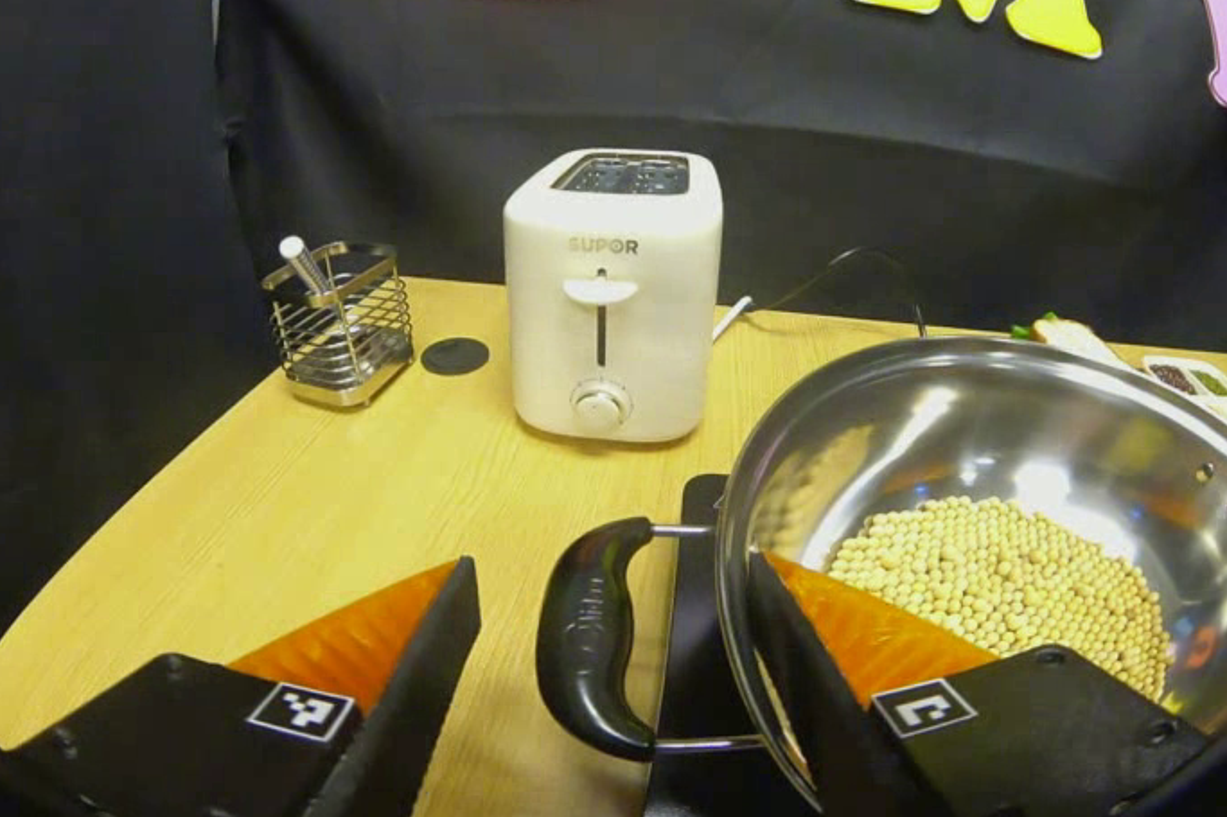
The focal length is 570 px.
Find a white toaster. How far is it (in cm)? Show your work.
Location: (615, 216)
Edges: (507, 295), (717, 295)
Size in pixels = 717 − 507 = 210 px
Actual size ≈ 11.3 cm
Distance from the camera = focal length × actual size ÷ size in pixels = 570 × 11.3 ÷ 210 = 30.7 cm
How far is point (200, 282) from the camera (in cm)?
51.3
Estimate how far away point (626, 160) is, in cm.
41.4
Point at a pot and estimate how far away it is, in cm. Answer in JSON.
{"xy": [974, 419], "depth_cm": 23.7}
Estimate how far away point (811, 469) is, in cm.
21.0
